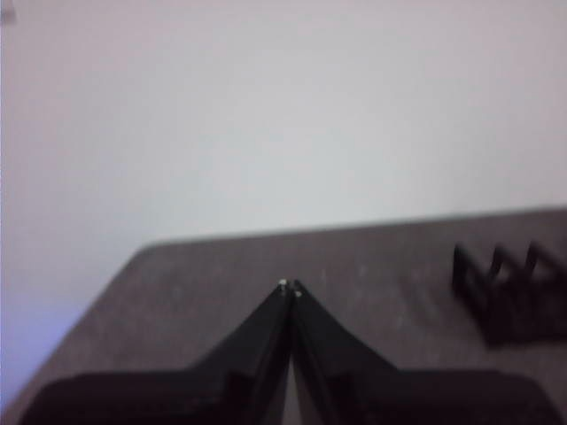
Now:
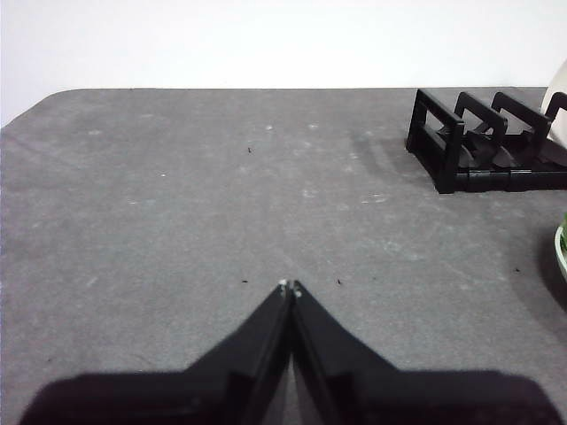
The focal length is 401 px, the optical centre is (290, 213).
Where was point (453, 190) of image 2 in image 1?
[501, 342]
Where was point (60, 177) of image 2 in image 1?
[152, 344]
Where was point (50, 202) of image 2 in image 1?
hidden
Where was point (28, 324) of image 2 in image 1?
out of view
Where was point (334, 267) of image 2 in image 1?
out of view
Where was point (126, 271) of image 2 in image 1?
out of view
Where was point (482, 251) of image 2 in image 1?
hidden
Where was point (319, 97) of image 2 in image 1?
[366, 236]
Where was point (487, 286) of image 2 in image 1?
out of view
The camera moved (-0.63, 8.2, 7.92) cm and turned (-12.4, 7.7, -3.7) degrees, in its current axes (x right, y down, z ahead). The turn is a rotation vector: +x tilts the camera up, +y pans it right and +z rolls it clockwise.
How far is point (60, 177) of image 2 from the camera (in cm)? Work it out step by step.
In image 1: (152, 344)
Lens distortion: small
Without the rotation = (152, 344) rotated by (12.4, -7.7, 3.7) degrees = (90, 247)
Parallax in y = 247 − 177 = 70 px
Pixels from centre = 247 − 213 = 34 px
Depth = (focal length × move down − pixels from centre × move ahead) / parallax = (401 × 8.2 − 34 × 7.92) / 70 = (3288.2 − 269.28) / 70 = 3018.92 / 70 = 43.1 cm
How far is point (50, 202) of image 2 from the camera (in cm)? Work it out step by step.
In image 1: hidden, so can't triangulate
Estimated depth ≈ 39.5 cm
